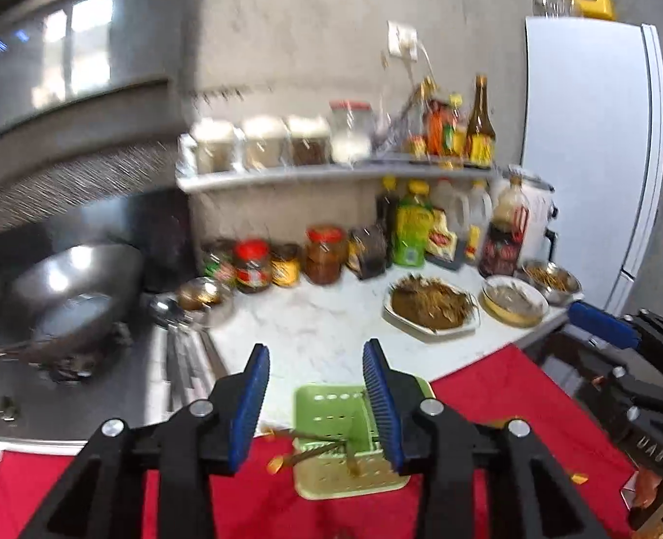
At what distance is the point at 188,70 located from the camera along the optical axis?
1.523ft

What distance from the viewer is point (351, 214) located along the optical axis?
768 mm

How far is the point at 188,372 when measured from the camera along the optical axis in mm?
450

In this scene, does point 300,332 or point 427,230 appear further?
point 427,230

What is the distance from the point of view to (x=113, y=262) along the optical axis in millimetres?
504

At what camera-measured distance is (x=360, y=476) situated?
10.23 inches

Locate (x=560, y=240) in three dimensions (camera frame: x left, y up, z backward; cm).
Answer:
(-79.0, 10.4, -81.0)

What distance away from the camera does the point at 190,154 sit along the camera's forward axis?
0.492 metres

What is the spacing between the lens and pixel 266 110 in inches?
22.50

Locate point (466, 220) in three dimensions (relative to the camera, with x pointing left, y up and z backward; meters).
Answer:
(-0.381, 0.138, -0.779)

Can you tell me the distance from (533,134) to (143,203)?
3.969 ft

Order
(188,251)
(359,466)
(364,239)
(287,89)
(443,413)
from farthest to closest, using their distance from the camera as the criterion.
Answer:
(364,239)
(188,251)
(287,89)
(359,466)
(443,413)

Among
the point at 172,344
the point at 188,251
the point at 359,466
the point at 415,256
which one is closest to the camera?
the point at 359,466

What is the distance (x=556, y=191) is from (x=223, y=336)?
108.8 centimetres

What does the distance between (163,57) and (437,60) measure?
679 millimetres

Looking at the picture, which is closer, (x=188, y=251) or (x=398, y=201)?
(x=188, y=251)

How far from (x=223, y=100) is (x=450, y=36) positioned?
0.657 metres

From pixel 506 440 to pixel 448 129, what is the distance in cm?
75.0

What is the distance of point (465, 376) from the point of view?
0.466 m

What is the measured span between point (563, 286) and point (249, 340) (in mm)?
851

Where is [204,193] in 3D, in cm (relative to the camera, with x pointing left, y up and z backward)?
(27.6, 17.0, -60.4)

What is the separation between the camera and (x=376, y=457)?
0.238 metres

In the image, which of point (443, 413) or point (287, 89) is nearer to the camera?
point (443, 413)
